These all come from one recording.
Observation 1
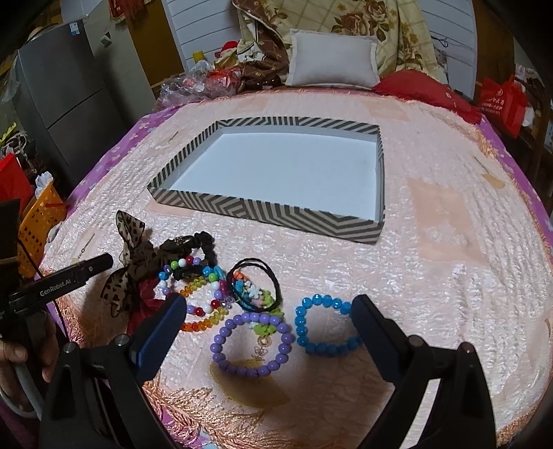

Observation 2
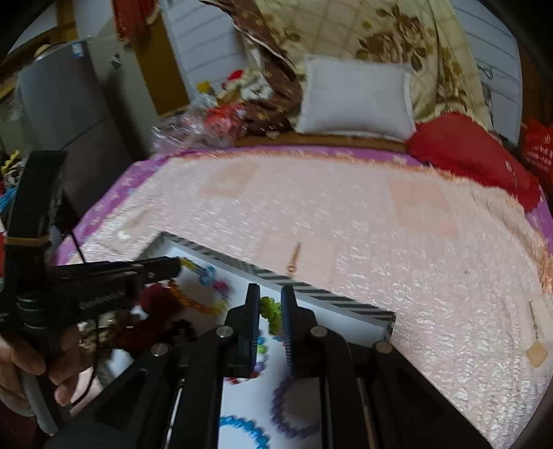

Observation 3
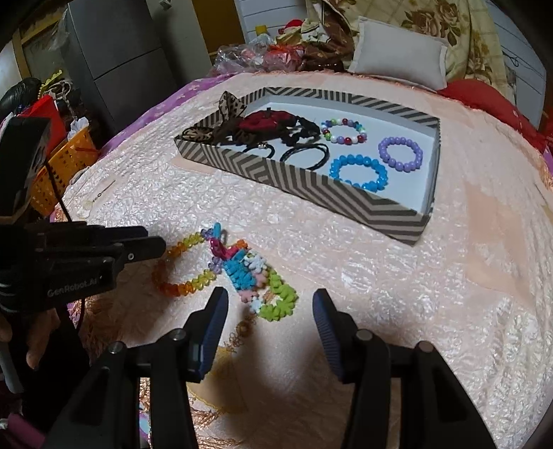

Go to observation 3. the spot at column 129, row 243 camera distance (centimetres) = 13.2
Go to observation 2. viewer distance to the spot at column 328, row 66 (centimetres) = 57.7
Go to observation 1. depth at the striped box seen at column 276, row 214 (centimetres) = 22.1
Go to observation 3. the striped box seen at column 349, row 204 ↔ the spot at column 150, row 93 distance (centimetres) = 154.4
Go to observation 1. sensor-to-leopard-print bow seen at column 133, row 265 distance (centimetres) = 20.9
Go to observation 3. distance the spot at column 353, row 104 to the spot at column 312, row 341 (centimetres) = 34.1
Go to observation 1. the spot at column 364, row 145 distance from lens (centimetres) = 30.6
